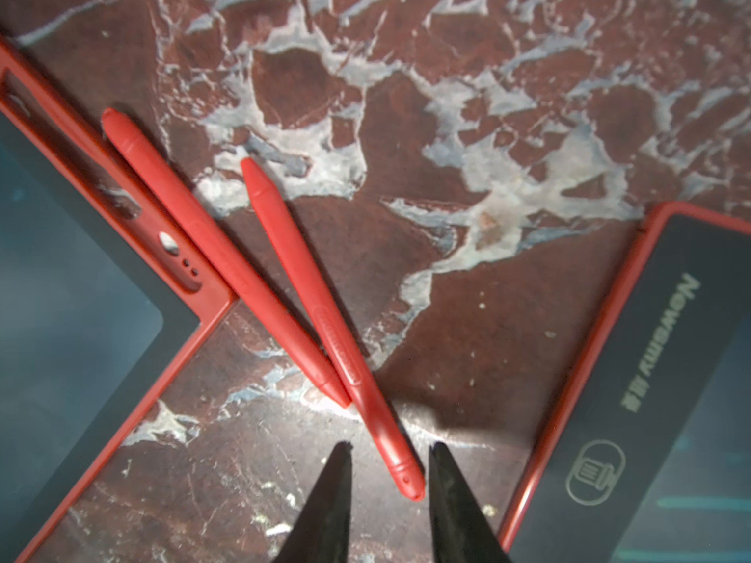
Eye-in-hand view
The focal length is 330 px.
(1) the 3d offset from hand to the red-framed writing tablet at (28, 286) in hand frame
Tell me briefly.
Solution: 5.1 inches left, 1.2 inches up and 1.6 inches forward.
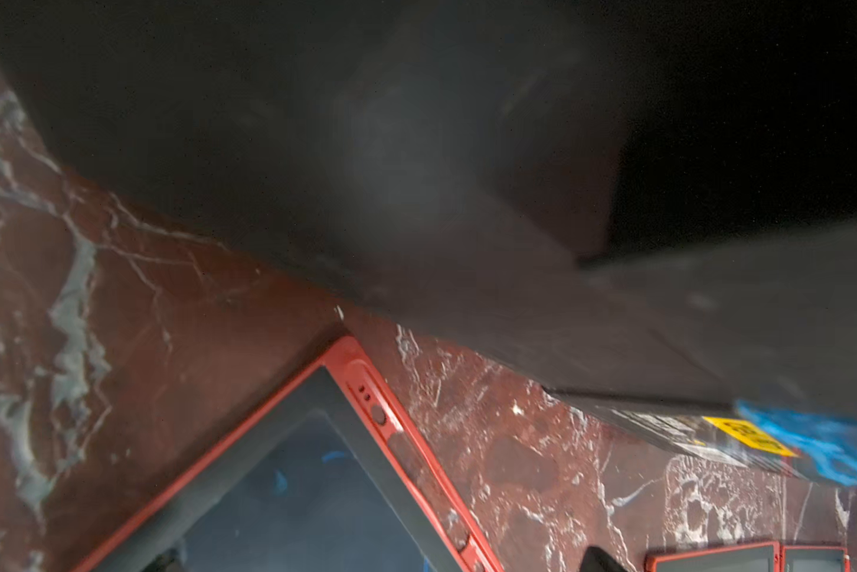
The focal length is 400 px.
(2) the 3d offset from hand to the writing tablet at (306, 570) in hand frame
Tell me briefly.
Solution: 1.0 inches left, 1.4 inches down and 0.9 inches forward.
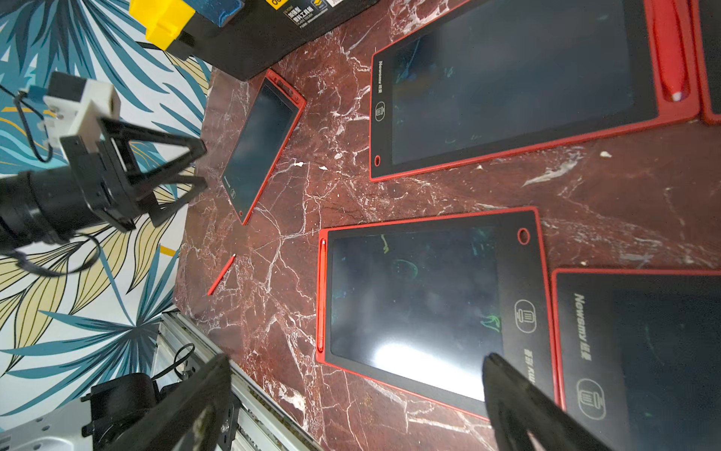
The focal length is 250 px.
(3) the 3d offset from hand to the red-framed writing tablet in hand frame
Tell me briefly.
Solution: 6.6 inches left, 0.2 inches up and 15.1 inches forward.
